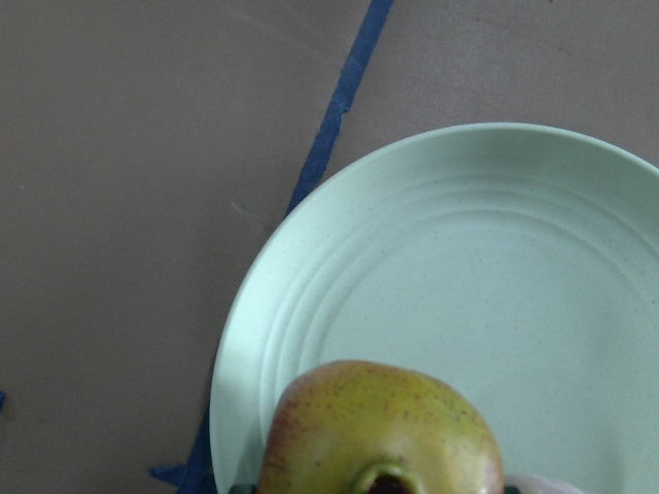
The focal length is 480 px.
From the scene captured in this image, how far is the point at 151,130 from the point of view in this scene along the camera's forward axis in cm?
22.3

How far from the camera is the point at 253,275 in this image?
18.4cm

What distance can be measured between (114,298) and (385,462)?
148 millimetres

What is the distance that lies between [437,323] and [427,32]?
13.8 centimetres

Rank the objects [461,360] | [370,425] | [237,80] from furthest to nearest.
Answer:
[237,80] > [461,360] > [370,425]

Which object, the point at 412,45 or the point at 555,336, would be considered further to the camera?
the point at 412,45

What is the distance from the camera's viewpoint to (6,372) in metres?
0.211

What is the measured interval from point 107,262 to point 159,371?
54mm

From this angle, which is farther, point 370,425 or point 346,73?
point 346,73

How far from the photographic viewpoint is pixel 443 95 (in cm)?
22.5

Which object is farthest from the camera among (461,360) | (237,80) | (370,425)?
(237,80)

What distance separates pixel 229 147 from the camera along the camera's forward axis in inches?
8.74

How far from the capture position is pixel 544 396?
0.204 metres

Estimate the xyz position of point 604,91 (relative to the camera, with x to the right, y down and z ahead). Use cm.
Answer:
(13.0, -7.4, 22.6)

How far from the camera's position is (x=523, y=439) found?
0.202 m

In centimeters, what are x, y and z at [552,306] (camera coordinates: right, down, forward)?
(9.7, 2.7, 20.8)

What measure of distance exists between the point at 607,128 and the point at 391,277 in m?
0.126

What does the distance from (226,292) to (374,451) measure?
114 mm

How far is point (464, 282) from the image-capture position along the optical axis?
208 millimetres

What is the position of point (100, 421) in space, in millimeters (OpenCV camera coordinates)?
(-101, 78, 209)

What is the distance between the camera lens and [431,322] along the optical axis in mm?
206

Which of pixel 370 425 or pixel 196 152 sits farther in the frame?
pixel 196 152

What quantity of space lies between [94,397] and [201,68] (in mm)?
158
